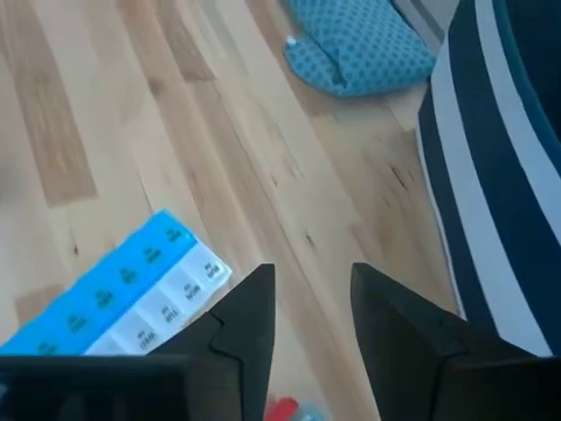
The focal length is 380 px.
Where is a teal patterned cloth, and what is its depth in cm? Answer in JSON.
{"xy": [358, 56], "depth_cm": 47.4}
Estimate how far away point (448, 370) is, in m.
0.056
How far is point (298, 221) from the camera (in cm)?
42.8
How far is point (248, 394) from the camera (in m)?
0.063
